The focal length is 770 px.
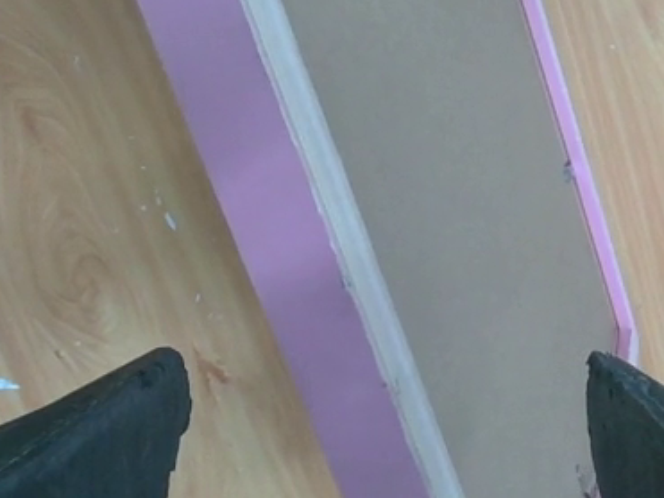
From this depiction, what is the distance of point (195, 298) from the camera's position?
37.6 cm

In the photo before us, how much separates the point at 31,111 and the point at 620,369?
29.5cm

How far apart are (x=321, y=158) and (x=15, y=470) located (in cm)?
6.7

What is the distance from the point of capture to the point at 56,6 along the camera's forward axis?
35.0 centimetres

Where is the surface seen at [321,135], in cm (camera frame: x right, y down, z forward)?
(-0.1, -1.9, 13.4)

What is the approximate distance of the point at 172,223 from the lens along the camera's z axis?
371mm

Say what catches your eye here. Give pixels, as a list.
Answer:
- board (435, 153)

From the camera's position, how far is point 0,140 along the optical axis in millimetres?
344

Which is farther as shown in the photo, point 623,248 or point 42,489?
point 623,248

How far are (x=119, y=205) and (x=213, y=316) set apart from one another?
0.068 meters

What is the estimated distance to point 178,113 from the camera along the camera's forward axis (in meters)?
0.370

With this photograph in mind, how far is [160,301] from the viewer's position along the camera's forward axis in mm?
370

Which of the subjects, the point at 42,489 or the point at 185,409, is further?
the point at 185,409

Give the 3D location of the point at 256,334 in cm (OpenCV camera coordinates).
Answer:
(-3.6, 4.2, 38.7)

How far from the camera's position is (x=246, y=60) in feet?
0.408

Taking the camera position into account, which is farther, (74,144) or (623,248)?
(623,248)

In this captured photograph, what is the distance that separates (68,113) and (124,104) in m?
0.024

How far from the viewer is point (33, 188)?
0.349 meters
